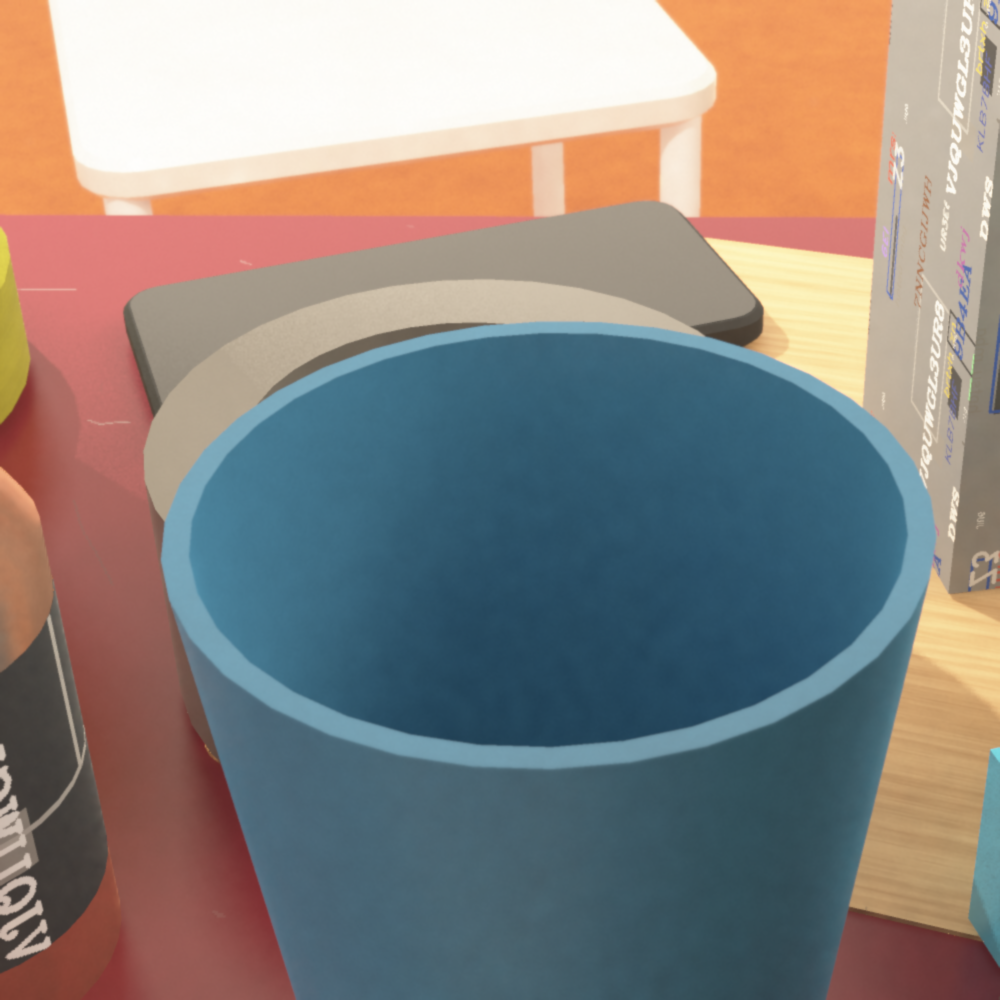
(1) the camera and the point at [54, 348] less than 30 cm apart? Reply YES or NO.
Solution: NO.
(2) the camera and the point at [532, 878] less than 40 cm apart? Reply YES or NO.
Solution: YES.
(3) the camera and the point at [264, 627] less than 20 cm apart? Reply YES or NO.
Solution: NO.
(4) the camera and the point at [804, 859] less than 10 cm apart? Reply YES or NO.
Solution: NO.
